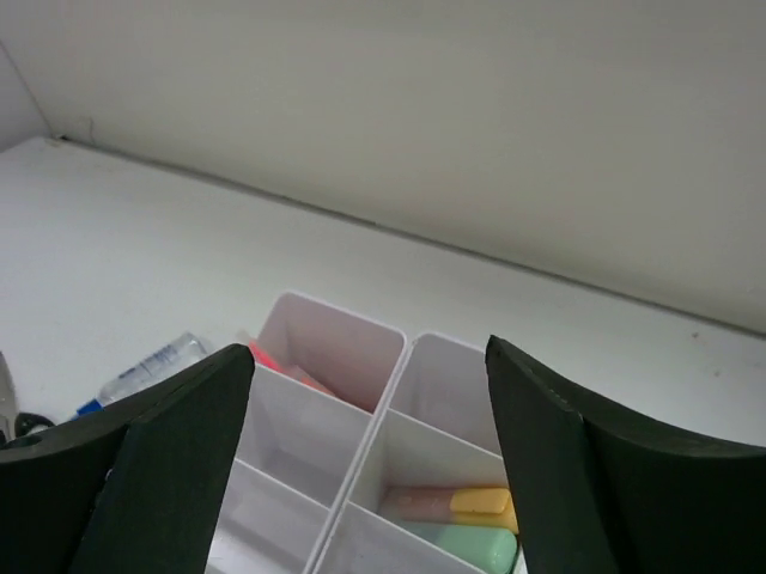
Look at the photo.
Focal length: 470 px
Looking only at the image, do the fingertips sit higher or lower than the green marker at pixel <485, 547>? Higher.
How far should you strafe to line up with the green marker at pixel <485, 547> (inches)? 2.2in right.
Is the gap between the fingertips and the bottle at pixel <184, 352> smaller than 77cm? Yep.
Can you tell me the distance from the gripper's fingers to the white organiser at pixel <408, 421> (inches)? 5.3in.
